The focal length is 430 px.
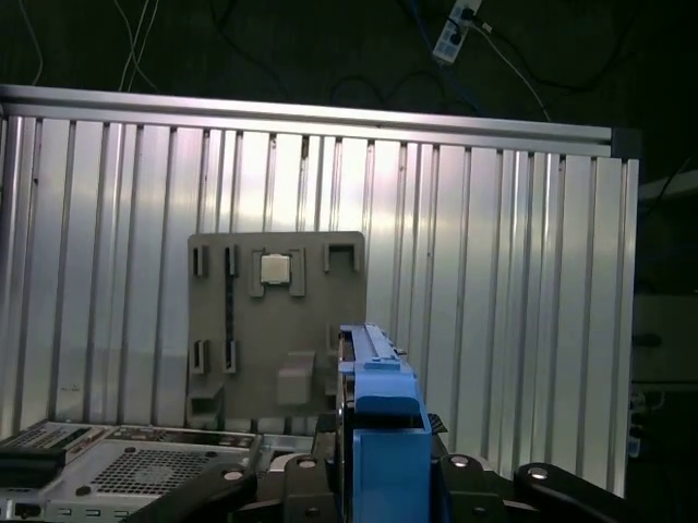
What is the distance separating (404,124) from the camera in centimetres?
52.9

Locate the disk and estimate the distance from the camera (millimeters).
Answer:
[376,381], 131 millimeters

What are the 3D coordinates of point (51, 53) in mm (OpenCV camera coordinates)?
(-934, -677, 1350)

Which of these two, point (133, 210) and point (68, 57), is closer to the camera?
point (133, 210)

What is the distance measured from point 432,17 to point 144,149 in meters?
1.208

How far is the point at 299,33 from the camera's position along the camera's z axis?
53.68 inches

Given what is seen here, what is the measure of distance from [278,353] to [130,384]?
0.180 meters

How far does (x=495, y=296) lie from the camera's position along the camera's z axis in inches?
20.81

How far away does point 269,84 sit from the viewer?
1359mm

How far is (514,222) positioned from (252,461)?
0.405 meters

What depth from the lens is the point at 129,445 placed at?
0.445 metres

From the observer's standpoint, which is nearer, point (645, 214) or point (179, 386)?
point (179, 386)

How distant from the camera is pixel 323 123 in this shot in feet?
1.738

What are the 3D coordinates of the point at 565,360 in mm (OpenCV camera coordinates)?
(269, 114, 529)

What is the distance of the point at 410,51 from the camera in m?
1.377

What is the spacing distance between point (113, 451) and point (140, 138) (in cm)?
35.3

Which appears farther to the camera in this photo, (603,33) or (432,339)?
(603,33)

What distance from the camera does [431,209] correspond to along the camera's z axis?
531mm
